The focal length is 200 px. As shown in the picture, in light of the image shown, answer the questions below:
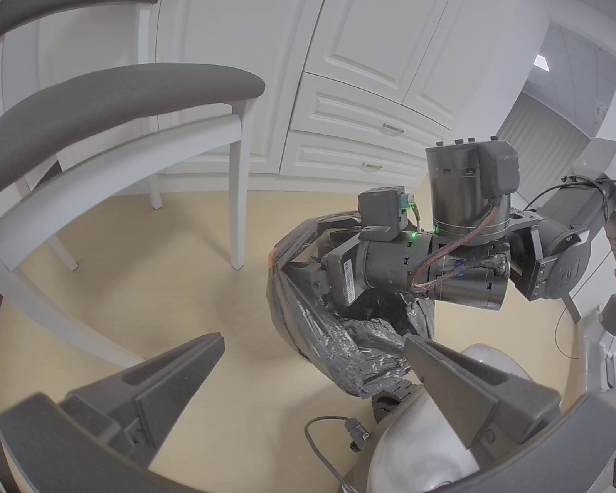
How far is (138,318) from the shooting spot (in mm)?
361

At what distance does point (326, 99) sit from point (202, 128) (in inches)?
19.40

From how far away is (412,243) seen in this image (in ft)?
0.495

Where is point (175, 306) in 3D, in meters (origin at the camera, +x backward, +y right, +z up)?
(-0.409, -0.311, -0.142)

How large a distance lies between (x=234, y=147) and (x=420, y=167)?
3.139 feet

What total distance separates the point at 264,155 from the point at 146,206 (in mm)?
449

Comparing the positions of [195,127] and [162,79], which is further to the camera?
[195,127]

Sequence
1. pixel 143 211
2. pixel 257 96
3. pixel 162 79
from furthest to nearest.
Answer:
pixel 143 211 → pixel 257 96 → pixel 162 79

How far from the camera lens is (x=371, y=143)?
0.704 meters

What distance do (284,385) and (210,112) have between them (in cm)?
72.2

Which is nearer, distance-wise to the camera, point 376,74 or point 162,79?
point 162,79

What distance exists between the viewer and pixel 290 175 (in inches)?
29.19

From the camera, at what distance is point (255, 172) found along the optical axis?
0.683 meters

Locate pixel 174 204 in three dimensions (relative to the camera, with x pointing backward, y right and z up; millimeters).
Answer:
(-603, -463, 142)

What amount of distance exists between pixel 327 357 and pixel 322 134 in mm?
673

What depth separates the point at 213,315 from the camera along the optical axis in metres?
0.425

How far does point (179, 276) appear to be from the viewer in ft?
1.503

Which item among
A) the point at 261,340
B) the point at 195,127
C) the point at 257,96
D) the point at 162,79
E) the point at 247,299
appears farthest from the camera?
the point at 247,299

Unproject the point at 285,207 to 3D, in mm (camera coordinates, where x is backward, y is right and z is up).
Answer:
(-737, -86, 147)

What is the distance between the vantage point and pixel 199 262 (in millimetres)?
501

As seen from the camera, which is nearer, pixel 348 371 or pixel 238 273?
pixel 348 371

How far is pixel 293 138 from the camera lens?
61.9 cm

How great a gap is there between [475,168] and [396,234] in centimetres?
7.8
